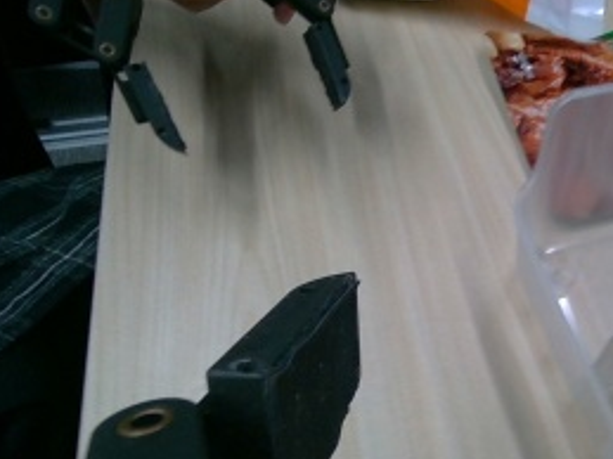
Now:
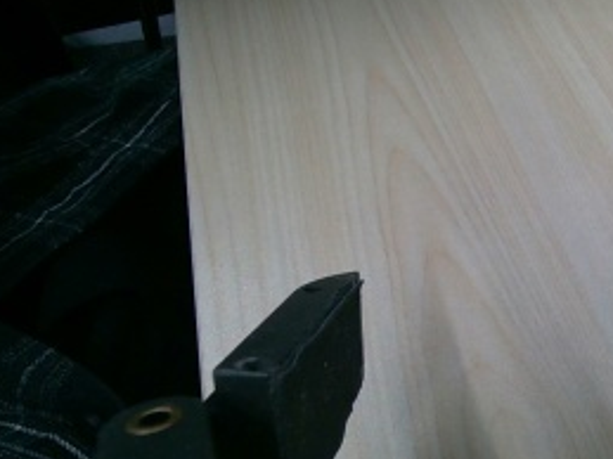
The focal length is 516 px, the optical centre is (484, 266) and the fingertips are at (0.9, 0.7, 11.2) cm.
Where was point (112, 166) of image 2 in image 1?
[50, 278]
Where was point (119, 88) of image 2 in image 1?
[71, 197]
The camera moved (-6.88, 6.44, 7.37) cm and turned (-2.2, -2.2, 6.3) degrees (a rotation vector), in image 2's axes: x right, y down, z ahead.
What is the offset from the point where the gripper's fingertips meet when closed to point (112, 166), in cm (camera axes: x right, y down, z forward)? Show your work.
In image 1: (50, 278)
Lens distortion: small
With the camera's turn undone = (50, 278) rotated by (2.2, 2.2, -6.3) degrees = (86, 303)
Disparity in y = 303 - 166 = 137 px
Pixels from centre = 303 - 266 = 37 px
Depth = (focal length * move down - pixels from centre * move ahead) / disparity = (516 * 6.44 - 37 * 7.37) / 137 = (3323.04 - 272.69) / 137 = 3050.35 / 137 = 22.3 cm
Right of the camera: about -16.3 cm
Down from the camera: about -4.4 cm
From the fingertips = (right, down, depth) - fingertips = (-16.3, -4.4, 22.3) - (0.9, 0.7, 11.2) = (-17.2, -5.1, 11.1) cm
Would the fingertips close on that exact spot? no
